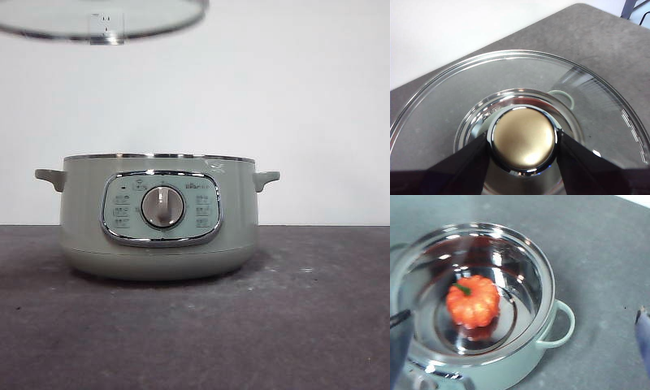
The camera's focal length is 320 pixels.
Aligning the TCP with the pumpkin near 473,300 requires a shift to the left.
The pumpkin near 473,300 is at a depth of 46.2 cm.
